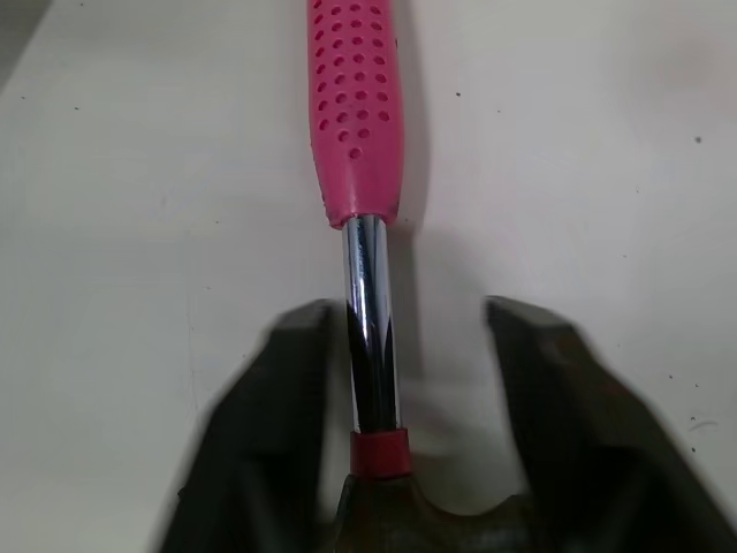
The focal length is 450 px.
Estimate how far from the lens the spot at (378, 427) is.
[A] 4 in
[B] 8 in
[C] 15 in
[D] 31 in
A
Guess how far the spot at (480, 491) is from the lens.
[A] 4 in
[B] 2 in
A
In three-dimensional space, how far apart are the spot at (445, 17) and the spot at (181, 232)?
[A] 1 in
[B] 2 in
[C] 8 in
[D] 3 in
D
